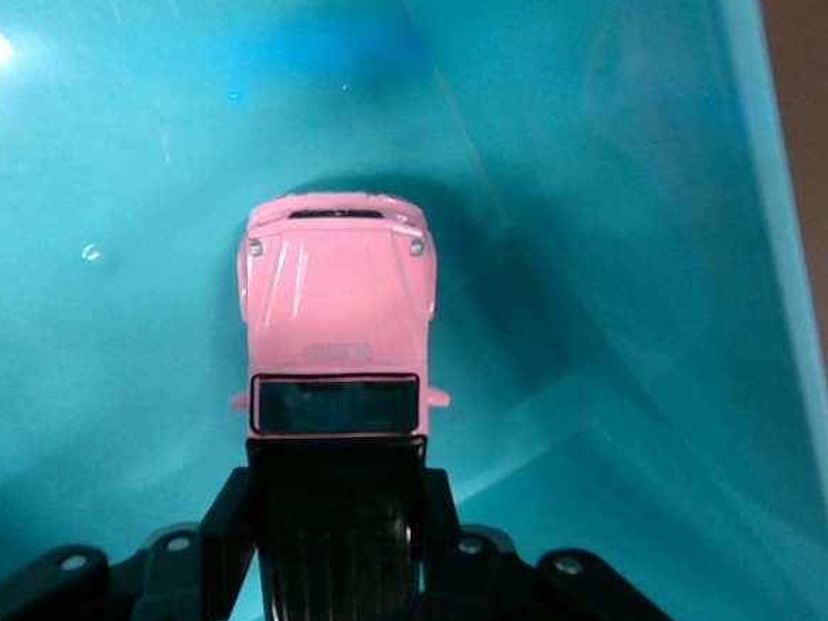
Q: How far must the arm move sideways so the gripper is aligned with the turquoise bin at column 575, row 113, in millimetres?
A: right by 51 mm
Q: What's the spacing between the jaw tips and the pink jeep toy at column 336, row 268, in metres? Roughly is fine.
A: 0.07 m
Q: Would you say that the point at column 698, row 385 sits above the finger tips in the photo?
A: yes
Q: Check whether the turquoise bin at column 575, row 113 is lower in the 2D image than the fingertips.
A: no
